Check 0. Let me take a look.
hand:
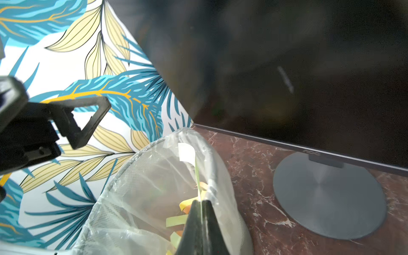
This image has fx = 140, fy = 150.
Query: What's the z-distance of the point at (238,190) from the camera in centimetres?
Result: 43.4
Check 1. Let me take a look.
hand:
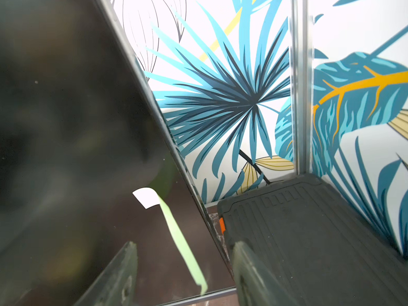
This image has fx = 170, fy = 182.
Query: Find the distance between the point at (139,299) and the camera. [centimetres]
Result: 23.0
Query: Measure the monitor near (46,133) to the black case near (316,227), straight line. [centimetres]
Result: 46.6
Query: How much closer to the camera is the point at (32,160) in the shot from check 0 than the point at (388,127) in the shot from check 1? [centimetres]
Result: 12.9
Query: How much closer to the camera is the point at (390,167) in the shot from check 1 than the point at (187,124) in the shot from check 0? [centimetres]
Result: 56.9
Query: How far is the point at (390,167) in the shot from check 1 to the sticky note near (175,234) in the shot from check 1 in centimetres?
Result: 35.1
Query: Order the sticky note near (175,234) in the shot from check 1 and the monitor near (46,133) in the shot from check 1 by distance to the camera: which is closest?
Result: monitor
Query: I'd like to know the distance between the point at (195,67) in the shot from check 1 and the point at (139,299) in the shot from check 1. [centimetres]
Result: 41.7
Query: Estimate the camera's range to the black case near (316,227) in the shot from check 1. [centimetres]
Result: 39.4
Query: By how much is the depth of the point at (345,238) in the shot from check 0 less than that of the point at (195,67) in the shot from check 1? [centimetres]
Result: 14.4
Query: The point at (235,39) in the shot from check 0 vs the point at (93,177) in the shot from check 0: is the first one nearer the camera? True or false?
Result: True
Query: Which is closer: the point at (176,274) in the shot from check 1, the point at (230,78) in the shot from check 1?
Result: point at (176,274) in the shot from check 1
